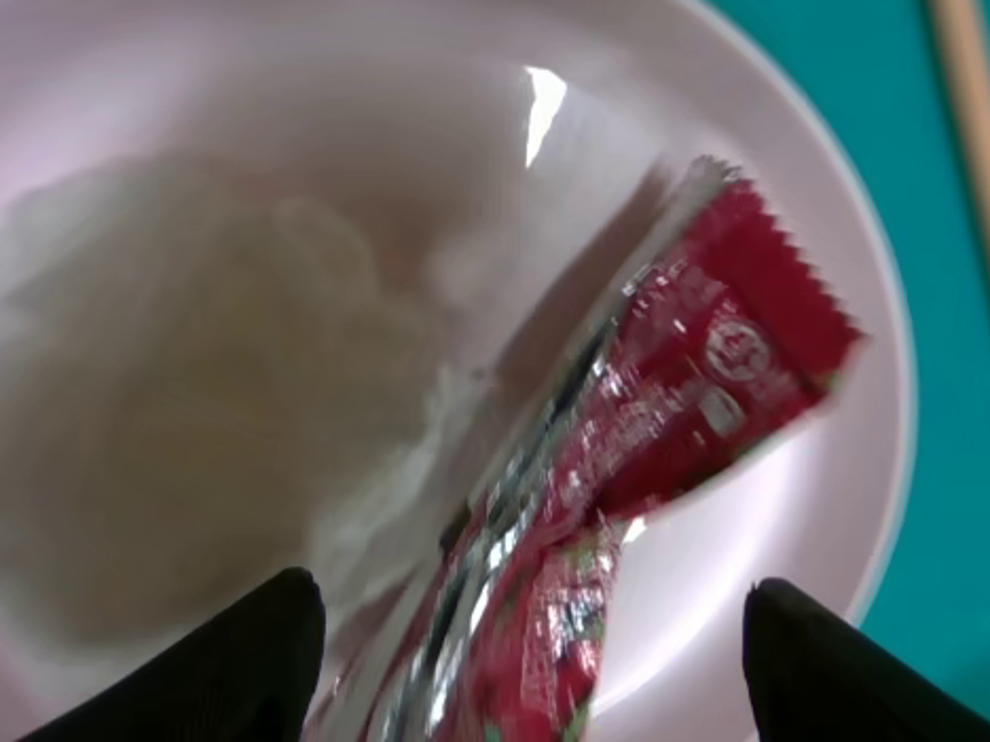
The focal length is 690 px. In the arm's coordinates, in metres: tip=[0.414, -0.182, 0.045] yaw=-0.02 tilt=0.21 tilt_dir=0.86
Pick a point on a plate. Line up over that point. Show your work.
Plate: pixel (485, 108)
Going straight down, the gripper lands at: (522, 568)
Offset right in the image ~ -0.002 m
Offset up in the image ~ 0.068 m
Image right, in the arm's axes = (cos(yaw), sin(yaw)) = (cos(-0.02), sin(-0.02)) = (1.000, -0.020)
Image up, in the arm's axes = (-sin(yaw), cos(yaw)) = (0.020, 1.000)
Move = offset right * image right + offset up * image up = -0.002 * (1.000, -0.020) + 0.068 * (0.020, 1.000) = (-0.001, 0.068) m
Target = tip + move = (0.414, -0.182) + (-0.001, 0.068) = (0.413, -0.114) m
Length of the move = sqrt((-0.001)**2 + 0.068**2) = 0.068 m
Lined up already (within 0.02 m)? 0.068 >= 0.02, so no
